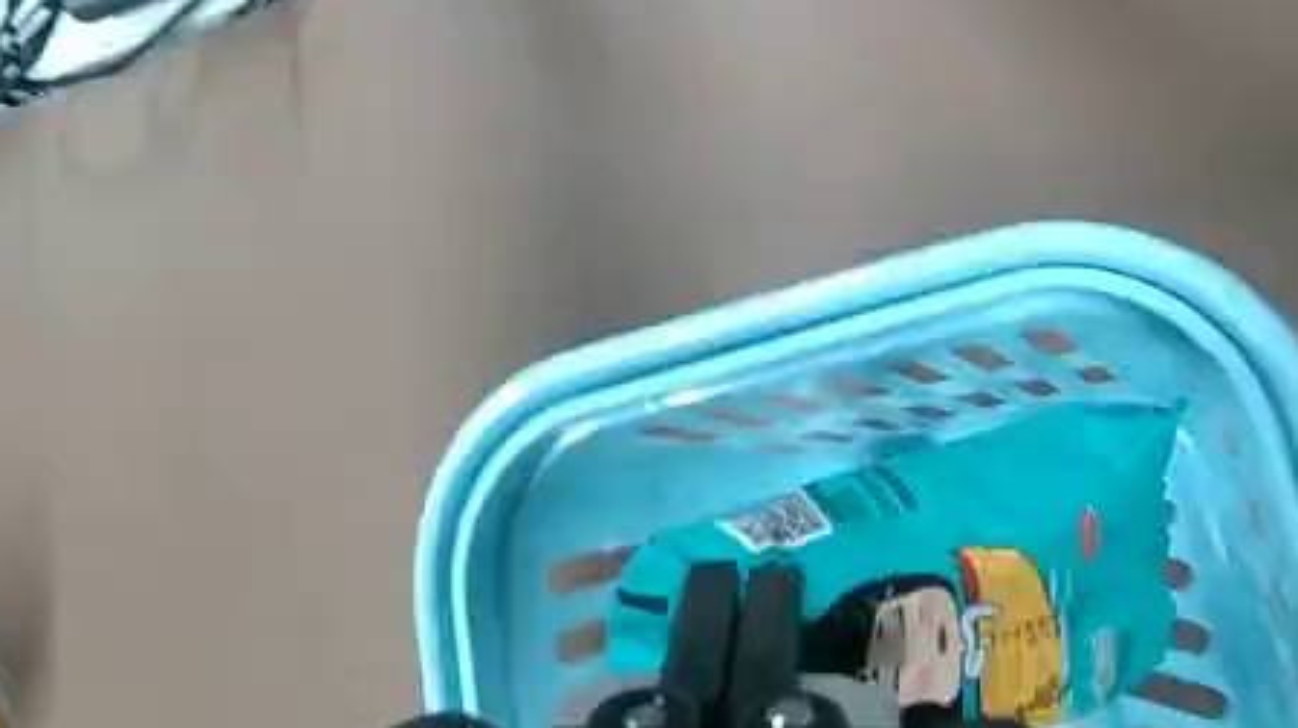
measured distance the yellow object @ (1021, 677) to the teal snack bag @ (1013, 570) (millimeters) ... 15
